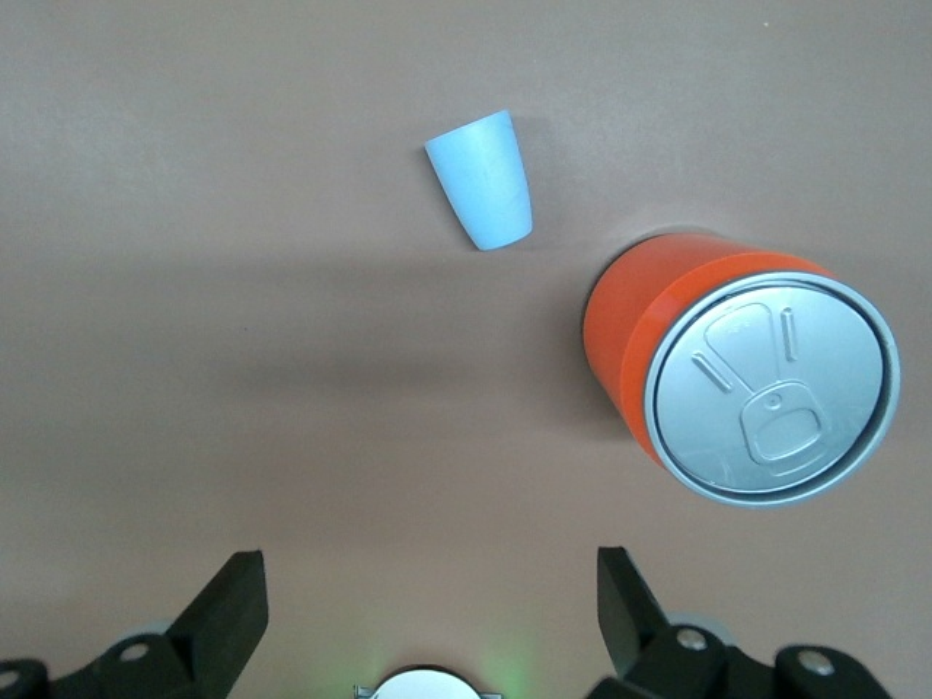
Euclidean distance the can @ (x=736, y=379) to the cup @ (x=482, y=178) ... 248 mm.
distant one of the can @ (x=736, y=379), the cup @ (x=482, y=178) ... The cup.
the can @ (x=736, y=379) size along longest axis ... 248 mm.
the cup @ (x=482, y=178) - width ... 72 mm.
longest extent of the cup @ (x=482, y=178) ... 106 mm.
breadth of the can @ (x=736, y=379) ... 160 mm.
